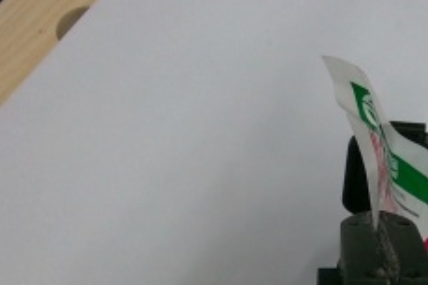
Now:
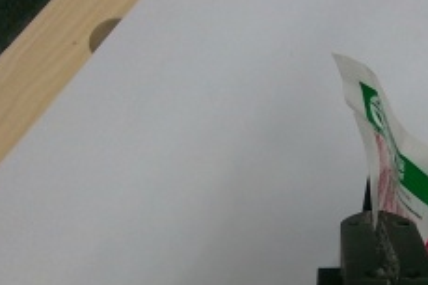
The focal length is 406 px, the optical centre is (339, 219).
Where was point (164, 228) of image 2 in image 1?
[135, 220]
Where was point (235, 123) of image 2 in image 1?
[211, 112]
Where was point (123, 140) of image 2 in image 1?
[92, 130]
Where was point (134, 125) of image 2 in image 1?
[104, 114]
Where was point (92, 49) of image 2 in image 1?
[59, 37]
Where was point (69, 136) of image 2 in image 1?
[33, 126]
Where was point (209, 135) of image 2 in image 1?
[183, 123]
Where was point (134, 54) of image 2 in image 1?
[104, 42]
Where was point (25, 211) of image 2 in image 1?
out of view
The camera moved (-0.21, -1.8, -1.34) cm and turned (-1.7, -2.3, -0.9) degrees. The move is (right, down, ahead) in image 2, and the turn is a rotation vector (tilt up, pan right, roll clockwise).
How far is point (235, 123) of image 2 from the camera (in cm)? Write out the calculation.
In image 1: (211, 112)
Lens distortion: small
Corrected for the turn = (211, 112) rotated by (1.7, 2.3, 0.9) degrees = (229, 98)
Disparity in y = 98 - 123 = -25 px
Pixels from centre = 98 - 219 = -121 px
Depth = (focal length × move down - pixels from centre × move ahead) / disparity = (406 × (-1.8) - (-121) × (-1.34)) / (-25) = (-730.8 - 162.14) / (-25) = -892.94 / (-25) = 35.7 cm
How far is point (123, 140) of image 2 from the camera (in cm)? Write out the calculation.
In image 1: (92, 130)
Lens distortion: small
Corrected for the turn = (92, 130) rotated by (1.7, 2.3, 0.9) degrees = (114, 116)
Disparity in y = 116 - 140 = -24 px
Pixels from centre = 116 - 219 = -103 px
Depth = (focal length × move down - pixels from centre × move ahead) / disparity = (406 × (-1.8) - (-103) × (-1.34)) / (-24) = (-730.8 - 138.02) / (-24) = -868.82 / (-24) = 36.2 cm
